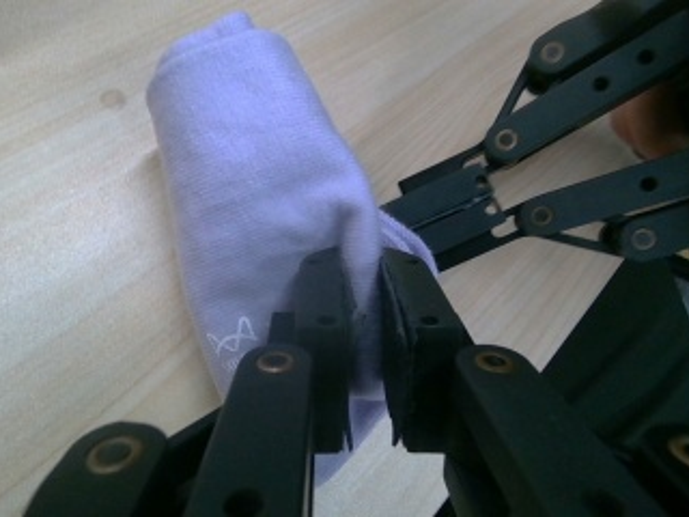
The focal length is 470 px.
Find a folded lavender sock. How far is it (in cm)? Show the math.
Position in the image: (257, 184)
Endpoints: (188, 298), (364, 178)
Size in the image = √((364 − 188)² + (298 − 178)²) = 213 px
Real size ≈ 4.2 cm
Depth = focal length × real size / size in the image = 470 × 4.2 / 213 = 9.3 cm
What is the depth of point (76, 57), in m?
0.12
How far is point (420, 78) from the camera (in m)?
0.17
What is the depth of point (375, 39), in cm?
16.3
